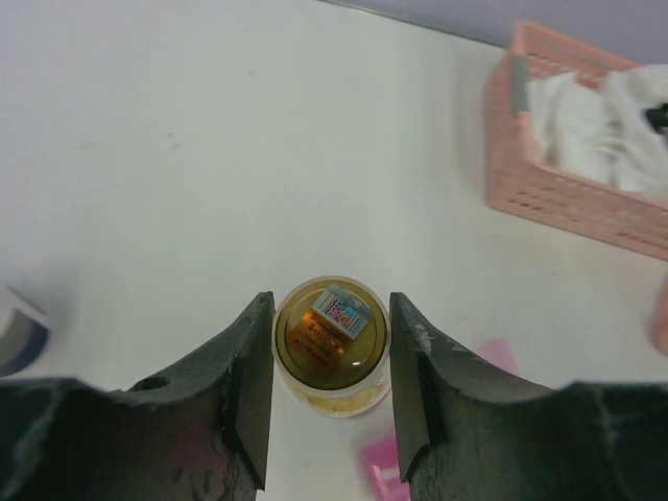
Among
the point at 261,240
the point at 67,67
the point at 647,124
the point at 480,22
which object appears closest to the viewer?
the point at 261,240

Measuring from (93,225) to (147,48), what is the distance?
20.2cm

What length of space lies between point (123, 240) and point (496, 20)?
0.569m

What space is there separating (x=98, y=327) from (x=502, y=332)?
0.327 metres

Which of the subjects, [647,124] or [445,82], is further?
[445,82]

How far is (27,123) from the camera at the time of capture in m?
0.334

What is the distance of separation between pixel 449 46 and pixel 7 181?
50.2 centimetres

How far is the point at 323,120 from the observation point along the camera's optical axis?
0.419m

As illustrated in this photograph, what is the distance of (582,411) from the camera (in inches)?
1.31

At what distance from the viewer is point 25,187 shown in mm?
312

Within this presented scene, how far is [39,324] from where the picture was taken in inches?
9.93

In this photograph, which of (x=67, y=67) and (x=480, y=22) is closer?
(x=67, y=67)

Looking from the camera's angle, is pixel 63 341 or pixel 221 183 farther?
pixel 221 183

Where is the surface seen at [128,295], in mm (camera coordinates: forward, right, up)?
(297, -155, -34)

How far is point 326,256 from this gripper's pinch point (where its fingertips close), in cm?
20.4

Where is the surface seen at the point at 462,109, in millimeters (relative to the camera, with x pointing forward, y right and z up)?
(482, 146, 167)

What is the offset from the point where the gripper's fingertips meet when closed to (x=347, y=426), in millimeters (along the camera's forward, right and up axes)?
(148, 7, -110)

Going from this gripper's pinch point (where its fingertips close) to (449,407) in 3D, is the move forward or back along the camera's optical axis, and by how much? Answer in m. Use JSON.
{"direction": "back", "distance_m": 0.116}

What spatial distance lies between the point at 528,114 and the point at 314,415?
0.323 m

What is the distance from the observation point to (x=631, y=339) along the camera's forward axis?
1.308ft

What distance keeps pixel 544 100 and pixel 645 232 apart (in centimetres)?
17.1

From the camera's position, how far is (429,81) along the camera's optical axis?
48.8cm

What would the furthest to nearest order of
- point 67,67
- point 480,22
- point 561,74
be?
point 480,22, point 561,74, point 67,67

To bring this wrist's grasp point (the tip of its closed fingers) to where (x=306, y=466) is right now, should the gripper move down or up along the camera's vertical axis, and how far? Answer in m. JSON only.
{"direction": "down", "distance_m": 0.028}

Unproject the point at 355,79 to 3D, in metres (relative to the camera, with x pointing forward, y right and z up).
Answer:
(0.457, 0.017, 0.191)

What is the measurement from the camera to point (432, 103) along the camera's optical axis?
0.473 metres

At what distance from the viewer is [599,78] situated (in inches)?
18.58
